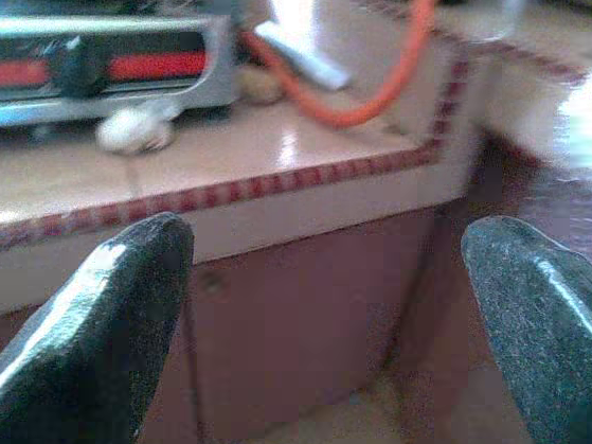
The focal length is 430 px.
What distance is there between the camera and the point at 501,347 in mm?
86

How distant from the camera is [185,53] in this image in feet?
1.248

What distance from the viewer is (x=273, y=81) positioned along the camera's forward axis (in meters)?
0.454

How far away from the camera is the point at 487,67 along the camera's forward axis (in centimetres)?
38.2

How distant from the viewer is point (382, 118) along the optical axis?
0.466 meters

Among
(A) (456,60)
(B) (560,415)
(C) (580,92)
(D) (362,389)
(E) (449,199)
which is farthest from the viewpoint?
(D) (362,389)

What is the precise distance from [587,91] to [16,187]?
0.433 m

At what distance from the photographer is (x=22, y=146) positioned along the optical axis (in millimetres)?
360

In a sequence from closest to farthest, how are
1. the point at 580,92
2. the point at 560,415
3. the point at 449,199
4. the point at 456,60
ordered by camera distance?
the point at 560,415
the point at 580,92
the point at 456,60
the point at 449,199

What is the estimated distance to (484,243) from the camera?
93 millimetres

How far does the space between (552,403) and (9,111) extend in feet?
1.283

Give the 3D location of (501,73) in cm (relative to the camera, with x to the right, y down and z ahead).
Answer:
(18.7, -13.6, 38.8)

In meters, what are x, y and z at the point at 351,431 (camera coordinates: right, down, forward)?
(0.104, 0.399, 0.825)

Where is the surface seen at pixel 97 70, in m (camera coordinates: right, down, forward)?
(-0.161, -0.123, 0.344)

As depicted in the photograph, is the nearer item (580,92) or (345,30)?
(580,92)

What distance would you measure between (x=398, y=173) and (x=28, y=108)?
12.72 inches

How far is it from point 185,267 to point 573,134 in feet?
1.098

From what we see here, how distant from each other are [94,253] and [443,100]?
385 mm

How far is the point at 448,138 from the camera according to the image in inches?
16.51

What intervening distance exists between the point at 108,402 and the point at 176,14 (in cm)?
38.8

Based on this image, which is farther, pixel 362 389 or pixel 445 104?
pixel 362 389

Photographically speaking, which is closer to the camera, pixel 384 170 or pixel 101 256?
pixel 101 256

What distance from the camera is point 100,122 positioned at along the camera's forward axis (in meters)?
0.366
